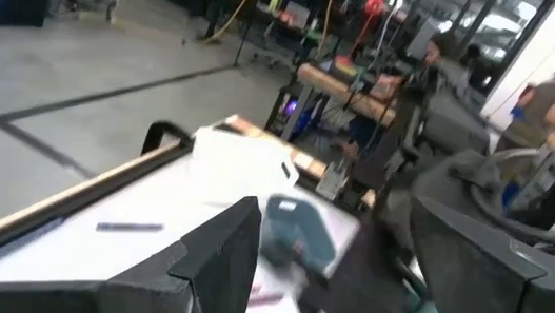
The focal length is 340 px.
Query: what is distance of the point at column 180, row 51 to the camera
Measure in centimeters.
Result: The depth is 416.0 cm.
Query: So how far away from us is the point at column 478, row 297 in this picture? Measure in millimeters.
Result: That's 68 mm.
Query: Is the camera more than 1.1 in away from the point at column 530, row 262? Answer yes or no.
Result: Yes.
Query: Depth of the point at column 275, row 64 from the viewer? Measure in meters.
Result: Maybe 4.902 m.
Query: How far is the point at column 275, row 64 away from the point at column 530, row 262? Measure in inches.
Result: roughly 197.7 in
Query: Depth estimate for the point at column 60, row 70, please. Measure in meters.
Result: Close to 2.566 m.
